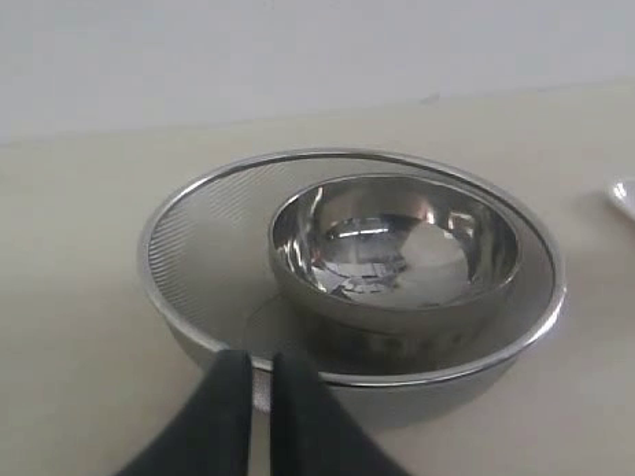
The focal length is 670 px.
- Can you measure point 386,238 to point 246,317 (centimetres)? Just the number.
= 8.7
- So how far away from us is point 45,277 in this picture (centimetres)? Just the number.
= 43.1
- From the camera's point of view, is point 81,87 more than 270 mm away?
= yes
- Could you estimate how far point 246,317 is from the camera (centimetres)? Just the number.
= 36.0
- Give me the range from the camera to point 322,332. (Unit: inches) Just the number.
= 12.2
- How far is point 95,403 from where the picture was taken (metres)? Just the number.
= 0.341
